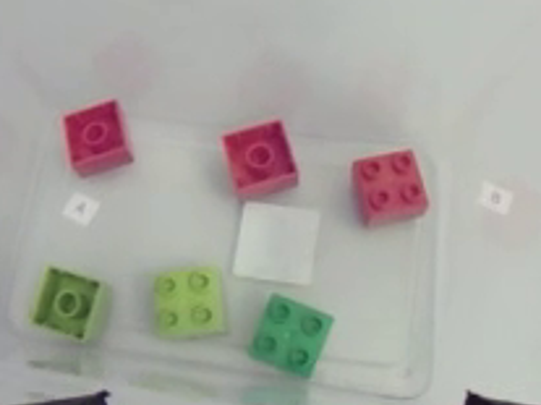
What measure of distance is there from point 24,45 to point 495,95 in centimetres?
23.7

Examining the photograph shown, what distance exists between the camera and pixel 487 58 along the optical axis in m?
0.249

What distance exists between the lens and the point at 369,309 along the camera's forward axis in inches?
11.60

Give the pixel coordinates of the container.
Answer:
(529, 314)

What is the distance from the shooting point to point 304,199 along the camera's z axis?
0.319 metres

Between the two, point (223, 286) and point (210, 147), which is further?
point (210, 147)

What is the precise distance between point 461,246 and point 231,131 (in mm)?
143

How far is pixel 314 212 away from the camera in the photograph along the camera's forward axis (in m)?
0.316

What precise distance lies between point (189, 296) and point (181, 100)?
0.107 metres

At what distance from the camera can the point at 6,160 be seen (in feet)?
0.970

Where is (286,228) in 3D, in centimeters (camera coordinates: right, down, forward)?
(0.8, 1.4, 31.3)

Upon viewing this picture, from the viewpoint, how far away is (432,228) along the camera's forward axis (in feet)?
1.021

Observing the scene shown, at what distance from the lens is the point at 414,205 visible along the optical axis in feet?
0.970

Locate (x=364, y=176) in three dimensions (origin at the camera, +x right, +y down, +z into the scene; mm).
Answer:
(48, -14, 301)

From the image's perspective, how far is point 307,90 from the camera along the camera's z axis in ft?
0.970

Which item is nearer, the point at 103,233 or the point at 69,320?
the point at 69,320

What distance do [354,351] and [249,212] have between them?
0.091m

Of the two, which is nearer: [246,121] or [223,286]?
[223,286]
